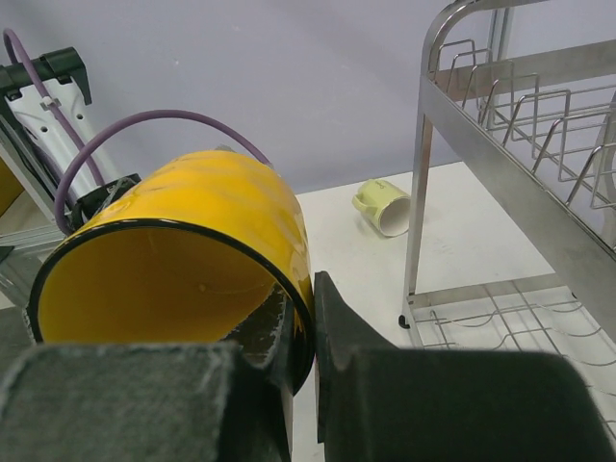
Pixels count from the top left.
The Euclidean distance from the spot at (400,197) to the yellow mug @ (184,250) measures five hundred thirty-five millimetres.
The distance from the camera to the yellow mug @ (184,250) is one hundred eighty millimetres.
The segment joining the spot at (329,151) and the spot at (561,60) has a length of six hundred seventeen millimetres.
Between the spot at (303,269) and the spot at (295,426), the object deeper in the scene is the spot at (295,426).
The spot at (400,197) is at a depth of six hundred sixty-one millimetres.
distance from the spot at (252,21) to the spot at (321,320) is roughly seven hundred fifty millimetres
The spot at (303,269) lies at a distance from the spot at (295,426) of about four hundred eight millimetres.
